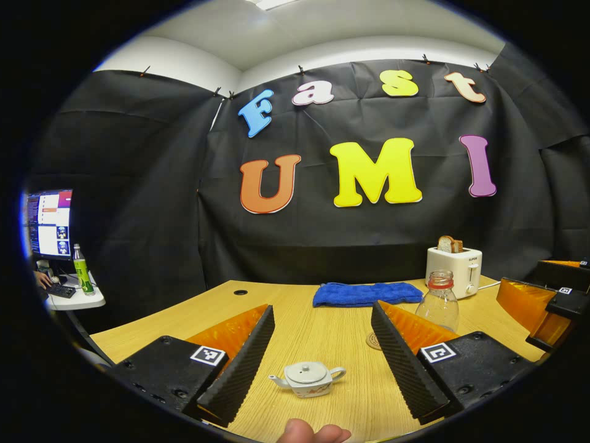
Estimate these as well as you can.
Depth of the blue towel at 367,293 from the viewer?
(1) 94 cm
(2) 160 cm
(3) 55 cm
(3) 55 cm
How far is the wooden table at 326,332 from me, looking through this camera?
(1) 7 cm
(2) 13 cm
(3) 22 cm
(4) 38 cm
(4) 38 cm
I'd like the distance from the camera to point 466,290.
(1) 36 cm
(2) 64 cm
(1) 36 cm
camera to point 386,311 distance pls
(1) 38 cm
(2) 21 cm
(3) 12 cm
(4) 7 cm
(3) 12 cm
